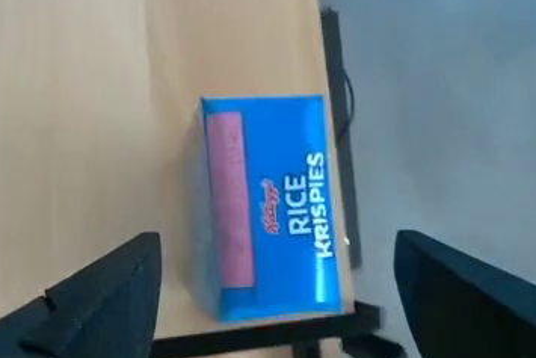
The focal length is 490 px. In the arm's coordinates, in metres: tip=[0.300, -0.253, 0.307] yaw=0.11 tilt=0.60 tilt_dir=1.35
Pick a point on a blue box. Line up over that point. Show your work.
Blue box: at (266, 265)
Going straight down, the gripper lands at: (244, 255)
Offset right in the picture ≈ 0.007 m
Offset up in the picture ≈ -0.003 m
Picture right, in the arm's axes = (cos(yaw), sin(yaw)) = (cos(0.11), sin(0.11)) = (0.994, 0.110)
Picture up, in the arm's axes = (-sin(yaw), cos(yaw)) = (-0.110, 0.994)
Move = offset right · picture right + offset up · picture up = 0.007 · (0.994, 0.110) + (-0.003) · (-0.110, 0.994) = (0.007, -0.002) m
Target = tip + move = (0.300, -0.253) + (0.007, -0.002) = (0.307, -0.255) m
Length of the move = √(0.007² + (-0.002)²) = 0.007 m
Lined up before moving (within 0.02 m)? 0.007 < 0.02, so yes
